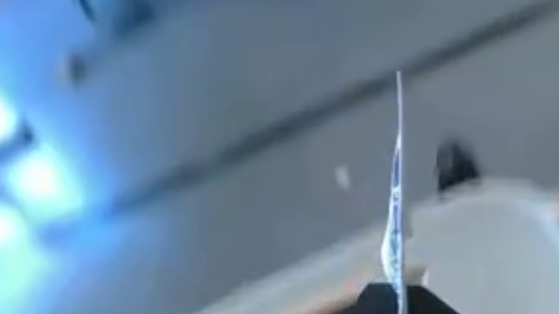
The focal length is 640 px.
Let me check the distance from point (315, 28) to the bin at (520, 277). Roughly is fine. around 2.1 m
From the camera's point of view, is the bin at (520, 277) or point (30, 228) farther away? point (30, 228)
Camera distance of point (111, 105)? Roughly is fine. around 2.6 m
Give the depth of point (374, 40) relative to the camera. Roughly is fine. around 2.0 m
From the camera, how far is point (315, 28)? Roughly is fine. around 2.3 m
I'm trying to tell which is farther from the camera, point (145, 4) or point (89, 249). point (145, 4)
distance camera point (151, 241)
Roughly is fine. around 1.9 m
